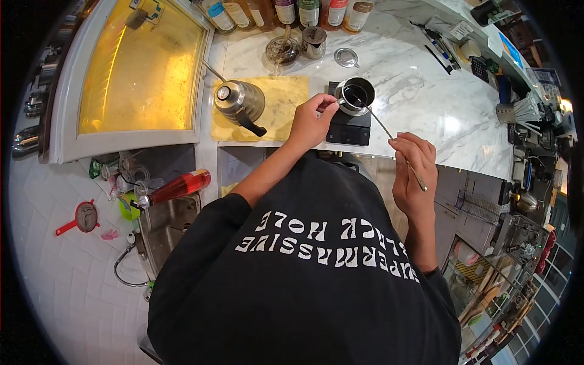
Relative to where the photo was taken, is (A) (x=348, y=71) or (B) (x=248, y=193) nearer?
(B) (x=248, y=193)

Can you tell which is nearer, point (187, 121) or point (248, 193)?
point (248, 193)

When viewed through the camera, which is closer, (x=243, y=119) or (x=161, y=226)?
(x=243, y=119)

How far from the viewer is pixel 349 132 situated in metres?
0.511

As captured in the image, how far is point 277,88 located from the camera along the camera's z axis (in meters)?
0.501

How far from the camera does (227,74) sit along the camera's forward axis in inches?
19.54

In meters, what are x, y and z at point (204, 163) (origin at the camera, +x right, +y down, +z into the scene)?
(-0.310, -0.089, 0.574)

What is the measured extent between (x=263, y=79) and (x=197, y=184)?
0.384 metres

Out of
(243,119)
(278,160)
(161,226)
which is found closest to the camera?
(278,160)

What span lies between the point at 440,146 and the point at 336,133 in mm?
392

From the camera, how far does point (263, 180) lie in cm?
35.6

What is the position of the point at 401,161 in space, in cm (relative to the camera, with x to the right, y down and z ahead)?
(15.2, -4.0, 23.7)

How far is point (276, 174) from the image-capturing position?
362 mm

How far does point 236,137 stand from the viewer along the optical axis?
0.546 meters

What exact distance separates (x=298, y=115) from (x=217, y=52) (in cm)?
43.8

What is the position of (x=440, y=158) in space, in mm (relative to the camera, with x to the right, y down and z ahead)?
(509, -109, 510)

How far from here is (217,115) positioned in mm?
529

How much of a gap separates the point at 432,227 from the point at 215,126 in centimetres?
63.4

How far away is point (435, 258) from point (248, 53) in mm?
757

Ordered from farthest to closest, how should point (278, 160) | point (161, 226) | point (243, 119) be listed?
1. point (161, 226)
2. point (243, 119)
3. point (278, 160)

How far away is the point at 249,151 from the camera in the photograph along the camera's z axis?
797mm

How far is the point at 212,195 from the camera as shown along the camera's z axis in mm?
596

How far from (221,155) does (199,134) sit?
10.5 cm
